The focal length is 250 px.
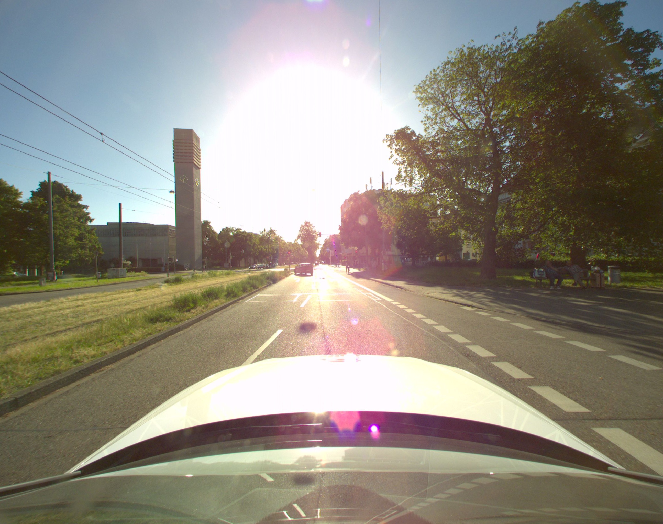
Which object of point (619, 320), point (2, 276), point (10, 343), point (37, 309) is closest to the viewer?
point (10, 343)

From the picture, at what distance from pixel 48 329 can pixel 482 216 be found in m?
17.4

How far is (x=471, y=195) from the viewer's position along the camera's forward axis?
12.4 metres

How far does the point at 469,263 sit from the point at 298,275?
25242 millimetres

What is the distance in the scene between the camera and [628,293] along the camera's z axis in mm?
8809

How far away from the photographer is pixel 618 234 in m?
10.7

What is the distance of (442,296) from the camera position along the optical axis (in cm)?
1000

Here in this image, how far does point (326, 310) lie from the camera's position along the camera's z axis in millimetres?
7535

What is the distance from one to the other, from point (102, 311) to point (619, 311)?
14.6m

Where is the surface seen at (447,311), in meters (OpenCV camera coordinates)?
(3.24, 1.46, 7.23)

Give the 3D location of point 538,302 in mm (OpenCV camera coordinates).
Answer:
(6603, 1337, 8108)

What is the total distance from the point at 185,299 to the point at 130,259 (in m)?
93.9

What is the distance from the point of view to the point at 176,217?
69861mm

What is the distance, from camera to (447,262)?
43250mm

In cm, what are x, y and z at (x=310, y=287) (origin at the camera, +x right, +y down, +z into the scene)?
(-152, 160, 1493)

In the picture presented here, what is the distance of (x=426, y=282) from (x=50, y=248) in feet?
128

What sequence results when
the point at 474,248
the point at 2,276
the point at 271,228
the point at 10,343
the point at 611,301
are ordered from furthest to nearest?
the point at 271,228 → the point at 2,276 → the point at 474,248 → the point at 611,301 → the point at 10,343

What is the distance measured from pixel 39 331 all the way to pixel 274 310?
5079mm

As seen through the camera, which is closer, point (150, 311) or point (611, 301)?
point (150, 311)

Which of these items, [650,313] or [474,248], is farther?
[474,248]

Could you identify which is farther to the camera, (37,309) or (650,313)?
(37,309)

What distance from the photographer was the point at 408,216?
60.6 ft

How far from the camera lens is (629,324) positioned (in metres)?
5.71
